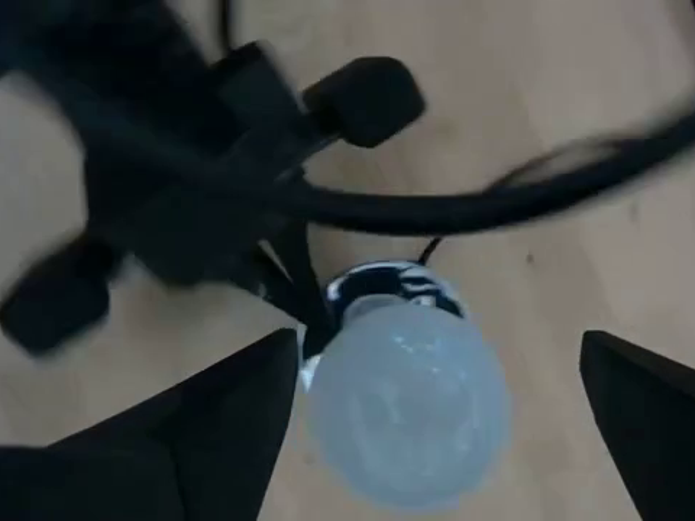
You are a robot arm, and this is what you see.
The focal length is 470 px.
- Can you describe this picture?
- A frosted white bulb with a shiny metallic part behind it sits between dark gripper fingers, with a black cable and a black device with knobs nearby, over a light wood-like surface.
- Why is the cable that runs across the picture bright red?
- The cable isn't red; it's black.
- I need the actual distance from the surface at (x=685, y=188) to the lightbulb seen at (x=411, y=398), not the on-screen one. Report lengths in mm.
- Approximately 254 millimeters
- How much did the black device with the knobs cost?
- Can't tell from the photo.
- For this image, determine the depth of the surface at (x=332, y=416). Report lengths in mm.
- Approximately 126 millimeters
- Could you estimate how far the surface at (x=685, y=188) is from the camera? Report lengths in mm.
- Approximately 268 millimeters
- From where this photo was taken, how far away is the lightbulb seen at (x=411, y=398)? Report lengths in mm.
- Approximately 122 millimeters
